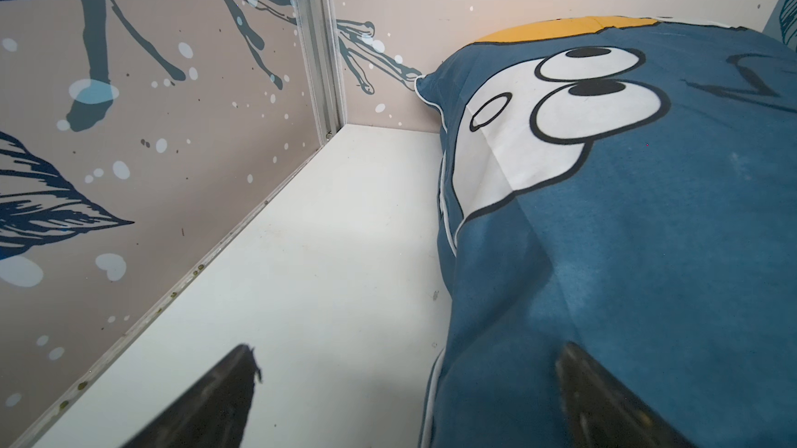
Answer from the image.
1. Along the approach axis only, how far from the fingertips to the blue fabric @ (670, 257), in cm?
1.2 cm.
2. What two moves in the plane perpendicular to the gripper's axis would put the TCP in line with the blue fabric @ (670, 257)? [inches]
Right by 3.2 in and up by 1.0 in.
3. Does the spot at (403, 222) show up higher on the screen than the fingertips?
Yes.
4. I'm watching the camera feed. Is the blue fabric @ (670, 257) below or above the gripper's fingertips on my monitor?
Above.
